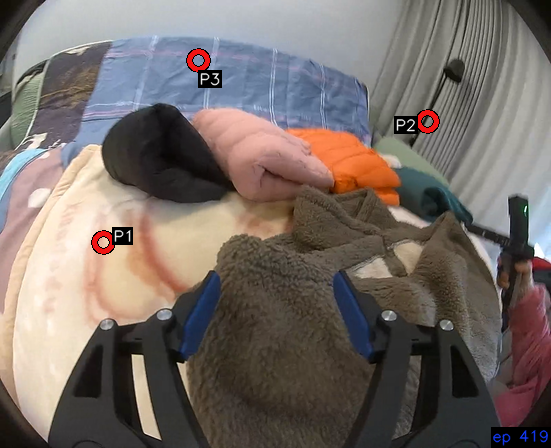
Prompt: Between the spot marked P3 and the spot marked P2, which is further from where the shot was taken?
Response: The spot marked P2

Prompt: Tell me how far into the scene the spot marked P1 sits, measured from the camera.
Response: 19.9 centimeters

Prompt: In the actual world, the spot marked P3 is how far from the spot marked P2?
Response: 136.7 centimeters

